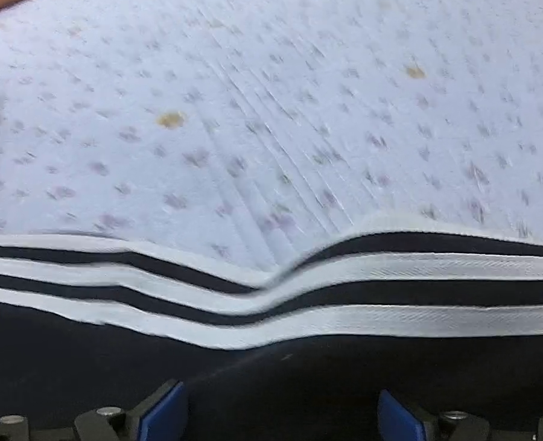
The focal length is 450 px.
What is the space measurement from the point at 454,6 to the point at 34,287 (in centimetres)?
63.4

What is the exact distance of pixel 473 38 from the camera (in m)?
0.478

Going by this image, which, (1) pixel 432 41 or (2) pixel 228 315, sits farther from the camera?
(1) pixel 432 41

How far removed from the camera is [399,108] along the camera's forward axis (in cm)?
34.6

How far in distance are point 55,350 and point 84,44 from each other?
0.422 meters

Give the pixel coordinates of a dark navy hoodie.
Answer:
(344, 380)

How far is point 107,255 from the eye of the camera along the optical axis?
0.749ft

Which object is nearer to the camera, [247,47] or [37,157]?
[37,157]

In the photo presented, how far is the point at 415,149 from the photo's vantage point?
304mm

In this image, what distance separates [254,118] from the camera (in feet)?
1.096

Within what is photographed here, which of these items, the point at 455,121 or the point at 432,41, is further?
the point at 432,41

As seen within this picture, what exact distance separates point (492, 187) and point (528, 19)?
1.622 feet

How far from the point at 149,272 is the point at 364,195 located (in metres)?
0.133

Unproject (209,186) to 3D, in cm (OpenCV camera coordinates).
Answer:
(-3.8, -2.2, 27.9)

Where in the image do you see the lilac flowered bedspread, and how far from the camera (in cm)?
[344, 67], 39.8 cm

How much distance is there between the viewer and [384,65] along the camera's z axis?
0.404 m

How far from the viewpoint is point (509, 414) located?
0.492 feet

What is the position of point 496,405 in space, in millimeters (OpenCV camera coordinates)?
(90, 71, 152)

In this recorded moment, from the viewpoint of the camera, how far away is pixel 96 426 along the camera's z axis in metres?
0.088
